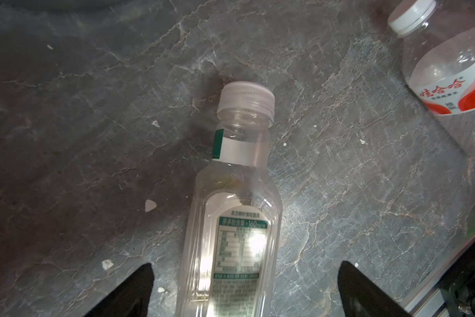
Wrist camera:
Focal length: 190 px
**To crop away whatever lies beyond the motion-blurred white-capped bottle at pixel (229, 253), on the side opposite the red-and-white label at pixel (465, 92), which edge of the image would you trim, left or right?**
left

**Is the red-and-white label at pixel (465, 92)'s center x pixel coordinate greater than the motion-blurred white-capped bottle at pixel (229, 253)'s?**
yes

